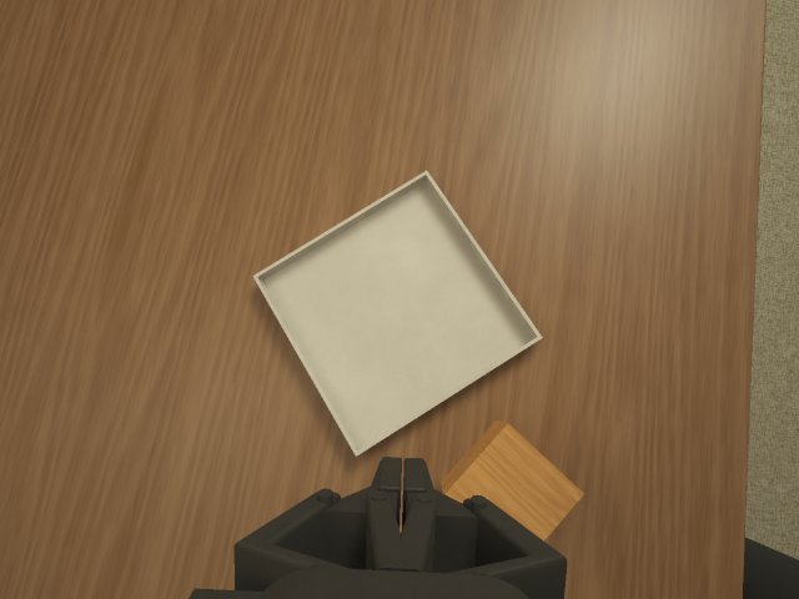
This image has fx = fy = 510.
Operator: How far apart are the jaw tips and the block in cm? Number only.
Robot: 9.7
Operator: I want to touch the tray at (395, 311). How should I move, in my own frame in cm? Number only. Count left and up and forward as positive.
Robot: [0.7, 3.0, 14.9]
Operator: How far forward is the point at (275, 285), measured from the fingertips along where the gripper points in cm? Number only.
Robot: 15.8
Operator: If we only count the gripper's forward direction, how far is the point at (679, 361) from the fingertips in cm? Number only.
Robot: 13.5
